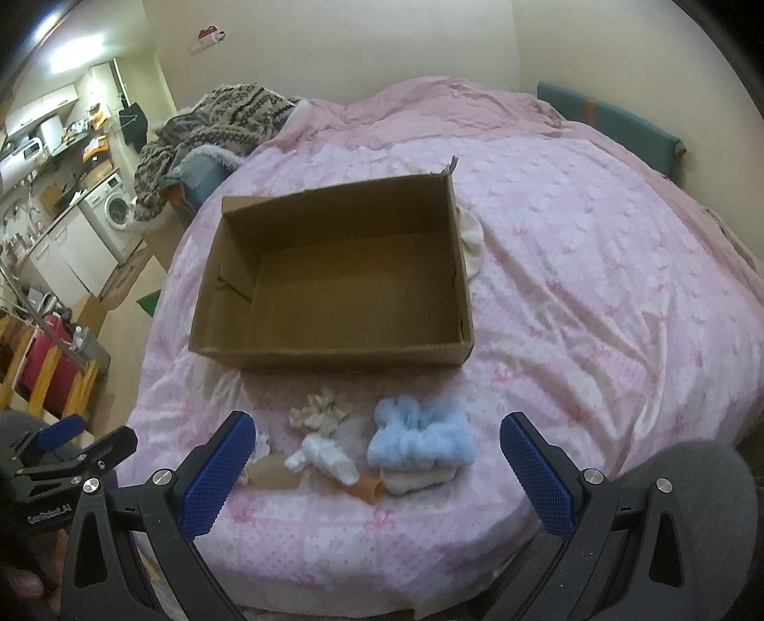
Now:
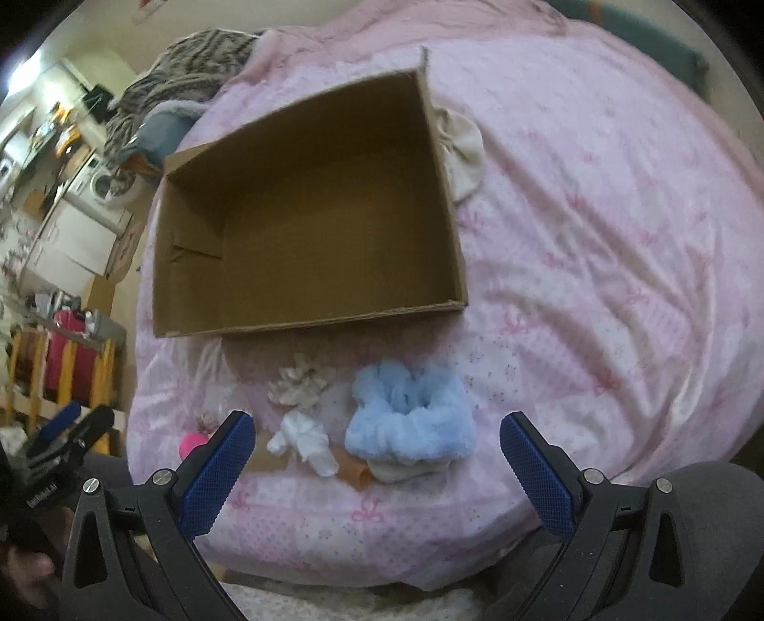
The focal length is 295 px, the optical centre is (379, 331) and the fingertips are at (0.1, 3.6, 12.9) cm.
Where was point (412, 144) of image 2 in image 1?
[433, 231]
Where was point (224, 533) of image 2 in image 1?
[220, 546]
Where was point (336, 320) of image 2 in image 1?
[361, 353]
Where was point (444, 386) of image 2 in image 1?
[451, 413]
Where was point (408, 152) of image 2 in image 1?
[428, 237]
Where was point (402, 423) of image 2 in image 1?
[420, 434]
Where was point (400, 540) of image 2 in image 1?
[410, 546]
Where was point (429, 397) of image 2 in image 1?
[440, 419]
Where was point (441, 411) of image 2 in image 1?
[453, 424]
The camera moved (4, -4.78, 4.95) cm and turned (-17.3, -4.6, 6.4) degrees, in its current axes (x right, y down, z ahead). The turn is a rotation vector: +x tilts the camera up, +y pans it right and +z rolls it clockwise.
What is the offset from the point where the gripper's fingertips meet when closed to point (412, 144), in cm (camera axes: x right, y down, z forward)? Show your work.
Same point in image 1: (433, 231)
Lens distortion: too large to triangulate
Depth by eye: about 25.4 cm
Right of the camera: about 3.4 cm
Down from the camera: about -19.0 cm
Offset = (right, down, depth) - fingertips = (3.4, -19.0, 25.4) - (0.1, 3.6, 12.9) = (3.3, -22.6, 12.5) cm
Between the fingers? no
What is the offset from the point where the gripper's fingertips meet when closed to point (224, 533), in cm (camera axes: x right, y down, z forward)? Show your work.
Same point in image 1: (220, 546)
Lens distortion: large, but it has little effect on this depth
Corrected for the turn = (220, 546) rotated by (17.3, 4.6, -6.4) degrees = (286, 439)
Disparity in y = 439 - 533 = -94 px
Pixels from centre = 439 - 331 = 108 px
Depth = (focal length * move down - pixels from centre * move ahead) / disparity = (295 * (-4.78) - 108 * 4.95) / (-94) = (-1410.1 - 534.6) / (-94) = -1944.7 / (-94) = 20.7 cm
Right of the camera: about -15.2 cm
Down from the camera: about 19.8 cm
Offset = (right, down, depth) - fingertips = (-15.2, 19.8, 20.7) - (0.1, 3.6, 12.9) = (-15.3, 16.2, 7.8) cm
Between the fingers? no
